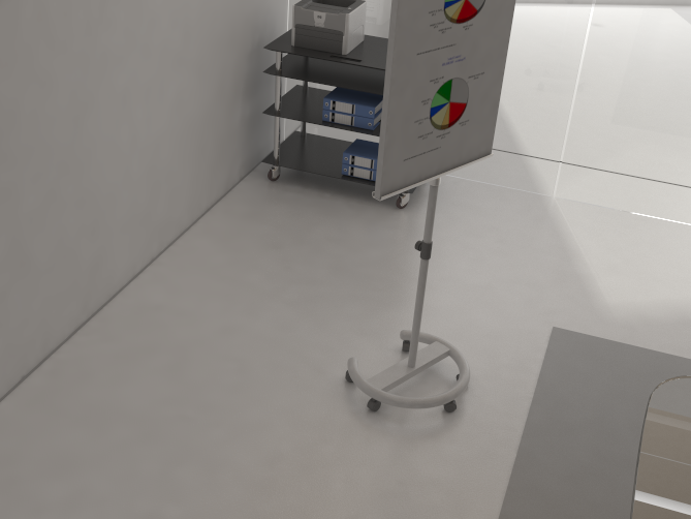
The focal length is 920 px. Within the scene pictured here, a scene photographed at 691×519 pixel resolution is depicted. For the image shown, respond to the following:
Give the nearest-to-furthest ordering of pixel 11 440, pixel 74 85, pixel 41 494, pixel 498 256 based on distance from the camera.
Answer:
pixel 41 494, pixel 11 440, pixel 74 85, pixel 498 256

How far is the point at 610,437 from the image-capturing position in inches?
152

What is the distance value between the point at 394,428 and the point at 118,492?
115 cm

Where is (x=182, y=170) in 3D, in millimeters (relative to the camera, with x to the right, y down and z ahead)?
(-885, -483, 4997)

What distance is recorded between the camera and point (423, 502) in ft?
11.4

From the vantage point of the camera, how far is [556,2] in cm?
533

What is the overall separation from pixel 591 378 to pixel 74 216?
2.46 metres

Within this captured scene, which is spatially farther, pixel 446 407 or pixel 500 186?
pixel 500 186

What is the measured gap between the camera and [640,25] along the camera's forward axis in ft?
17.2

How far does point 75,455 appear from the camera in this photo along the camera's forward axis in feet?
11.7

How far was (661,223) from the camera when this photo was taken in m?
5.66

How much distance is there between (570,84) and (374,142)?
4.04ft

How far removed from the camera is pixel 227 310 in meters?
4.53

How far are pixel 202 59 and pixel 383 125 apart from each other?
2026 millimetres

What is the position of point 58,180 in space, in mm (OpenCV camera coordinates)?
(-1217, -334, 3906)

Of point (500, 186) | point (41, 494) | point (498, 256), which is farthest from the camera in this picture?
point (500, 186)

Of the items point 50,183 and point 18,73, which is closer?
point 18,73

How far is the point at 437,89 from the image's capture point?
3348mm

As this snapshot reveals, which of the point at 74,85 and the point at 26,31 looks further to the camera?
the point at 74,85

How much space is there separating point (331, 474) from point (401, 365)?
0.67m

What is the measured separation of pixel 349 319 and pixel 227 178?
1534 millimetres

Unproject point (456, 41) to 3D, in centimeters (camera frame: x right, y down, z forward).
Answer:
(40, -78, 331)

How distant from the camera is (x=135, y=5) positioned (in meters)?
4.20
